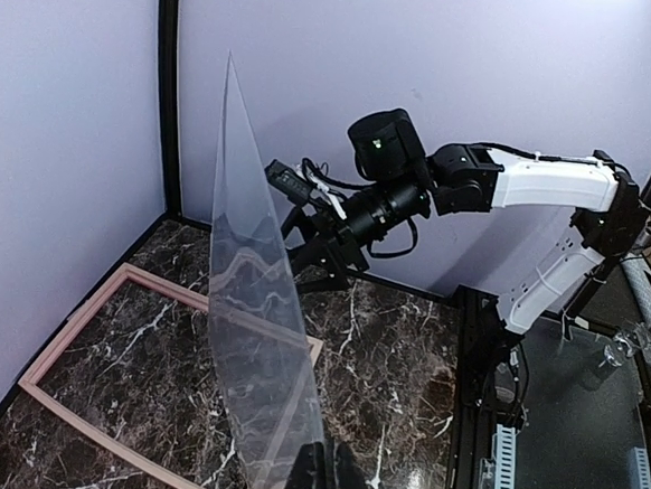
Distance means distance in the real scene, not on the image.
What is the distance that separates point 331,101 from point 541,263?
46.3cm

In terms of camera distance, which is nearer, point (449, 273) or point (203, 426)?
point (203, 426)

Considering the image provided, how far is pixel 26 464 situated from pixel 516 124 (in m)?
0.985

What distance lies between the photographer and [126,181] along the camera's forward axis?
28.39 inches

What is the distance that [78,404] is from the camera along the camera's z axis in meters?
0.488

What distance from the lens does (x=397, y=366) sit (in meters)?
0.661

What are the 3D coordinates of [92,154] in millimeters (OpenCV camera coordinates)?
(-418, -164, 591)

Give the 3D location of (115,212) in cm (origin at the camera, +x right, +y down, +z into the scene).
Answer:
(-43.2, -6.9, 71.0)

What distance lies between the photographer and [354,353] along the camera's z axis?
67.2cm

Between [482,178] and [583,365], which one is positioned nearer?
[482,178]

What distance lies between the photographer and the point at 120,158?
67.6cm

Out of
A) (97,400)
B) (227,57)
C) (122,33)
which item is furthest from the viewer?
(227,57)

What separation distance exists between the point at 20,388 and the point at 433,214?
2.794 feet

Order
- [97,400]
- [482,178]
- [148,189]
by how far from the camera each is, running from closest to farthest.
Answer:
[482,178] → [97,400] → [148,189]

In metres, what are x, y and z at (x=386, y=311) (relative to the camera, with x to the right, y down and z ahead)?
(0.123, 0.135, 0.761)

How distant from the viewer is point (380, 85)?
0.641 meters

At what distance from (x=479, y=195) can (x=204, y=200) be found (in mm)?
693

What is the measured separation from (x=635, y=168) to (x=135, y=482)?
1.007m

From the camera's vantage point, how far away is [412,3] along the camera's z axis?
0.541 meters

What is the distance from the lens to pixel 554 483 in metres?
0.496

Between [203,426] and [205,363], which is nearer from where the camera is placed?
[203,426]

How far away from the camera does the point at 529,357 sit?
2.335 feet

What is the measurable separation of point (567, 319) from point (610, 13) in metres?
0.688
